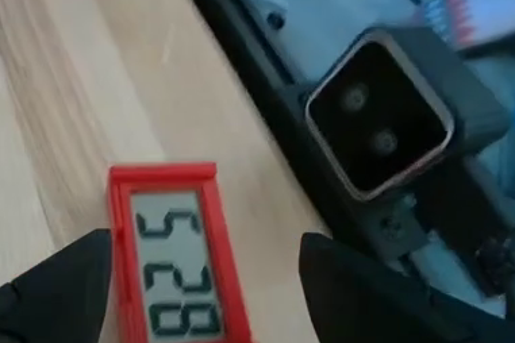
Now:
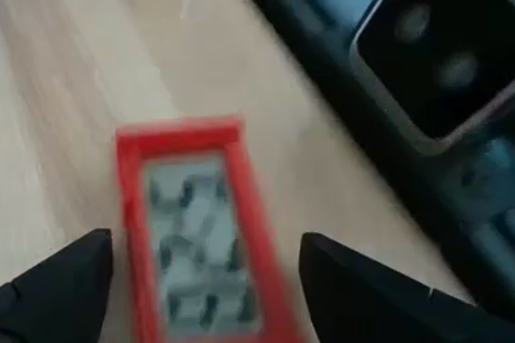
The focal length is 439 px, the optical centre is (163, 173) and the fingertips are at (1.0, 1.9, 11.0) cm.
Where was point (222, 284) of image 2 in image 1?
[194, 300]
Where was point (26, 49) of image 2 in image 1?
[26, 80]
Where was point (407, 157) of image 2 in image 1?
[341, 200]
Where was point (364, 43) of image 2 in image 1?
[314, 109]
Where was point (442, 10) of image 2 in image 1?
[377, 94]
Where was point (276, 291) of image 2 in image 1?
[237, 307]
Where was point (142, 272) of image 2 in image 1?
[129, 289]
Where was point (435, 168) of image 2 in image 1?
[361, 210]
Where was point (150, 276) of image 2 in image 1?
[136, 292]
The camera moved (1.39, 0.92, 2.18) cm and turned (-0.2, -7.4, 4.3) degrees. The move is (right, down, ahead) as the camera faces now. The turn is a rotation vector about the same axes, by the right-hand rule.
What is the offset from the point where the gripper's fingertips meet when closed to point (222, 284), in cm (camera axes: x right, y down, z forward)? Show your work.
Match in image 1: (194, 300)
Lens distortion: small
With the camera's turn undone = (194, 300) rotated by (0.2, 7.4, -4.3) degrees = (261, 296)
Disparity in x = 261 - 222 = 39 px
Pixels from centre = 261 - 163 = 98 px
Depth = (focal length × move right - pixels from centre × move ahead) / disparity = (439 × 1.39 - 98 × 2.18) / 39 = (610.21 - 213.64) / 39 = 396.57 / 39 = 10.2 cm
Right of the camera = (x - centre x) × depth / focal length = (222 - 163) × 10.2 / 439 = 1.4 cm
Down from the camera = (y - centre y) × depth / focal length = (284 - 173) × 10.2 / 439 = 2.6 cm
Offset = (right, down, depth) - fingertips = (1.4, 2.6, 10.2) - (1.0, 1.9, 11.0) = (0.4, 0.7, -0.8) cm
Between the fingers? yes
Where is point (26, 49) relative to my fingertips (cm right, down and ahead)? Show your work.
Match in image 1: (26, 80)
Lens distortion: small
With the camera's turn undone = (26, 80) rotated by (0.2, 7.4, -4.3) degrees = (80, 90)
Disparity in x = 80 - 26 = 54 px
Pixels from centre = 80 - 163 = -83 px
Depth = (focal length × move right - pixels from centre × move ahead) / disparity = (439 × 1.39 - (-83) × 2.18) / 54 = (610.21 - (-180.94)) / 54 = 791.15 / 54 = 14.7 cm
Right of the camera = (x - centre x) × depth / focal length = (26 - 163) × 14.7 / 439 = -4.6 cm
Down from the camera = (y - centre y) × depth / focal length = (49 - 173) × 14.7 / 439 = -4.2 cm
Offset = (right, down, depth) - fingertips = (-4.6, -4.2, 14.7) - (1.0, 1.9, 11.0) = (-5.6, -6.1, 3.7) cm
Between the fingers? no
